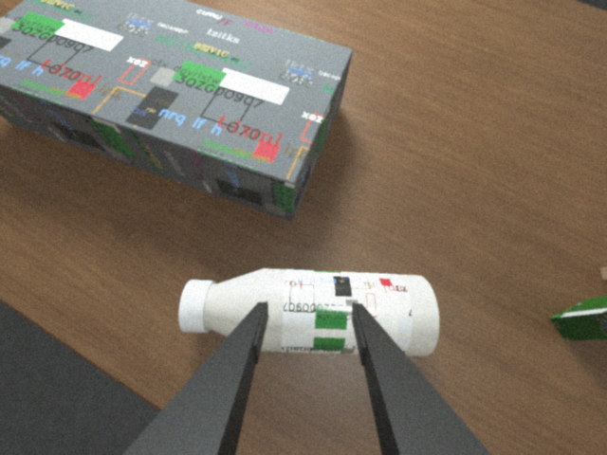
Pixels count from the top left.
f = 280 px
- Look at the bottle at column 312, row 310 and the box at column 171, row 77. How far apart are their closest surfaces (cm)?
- 4.5cm
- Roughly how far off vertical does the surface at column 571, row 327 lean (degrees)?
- 0°
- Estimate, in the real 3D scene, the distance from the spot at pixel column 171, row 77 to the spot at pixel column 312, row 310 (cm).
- 18.6cm
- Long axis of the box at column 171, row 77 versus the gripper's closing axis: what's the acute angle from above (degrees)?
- 18°
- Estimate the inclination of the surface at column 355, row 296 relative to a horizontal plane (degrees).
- 13°
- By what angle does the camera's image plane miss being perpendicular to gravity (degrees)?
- 24°
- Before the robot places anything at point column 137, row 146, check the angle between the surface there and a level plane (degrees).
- 90°
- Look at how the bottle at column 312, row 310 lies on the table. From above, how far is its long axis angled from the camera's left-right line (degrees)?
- 2°
